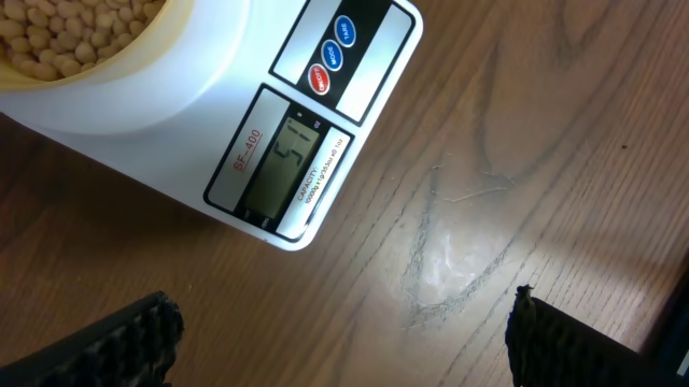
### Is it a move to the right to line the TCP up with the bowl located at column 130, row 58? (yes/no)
No.

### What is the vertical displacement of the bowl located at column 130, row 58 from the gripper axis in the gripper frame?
That's 0.061 meters up, gripper frame.

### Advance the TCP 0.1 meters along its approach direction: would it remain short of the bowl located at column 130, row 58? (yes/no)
No.

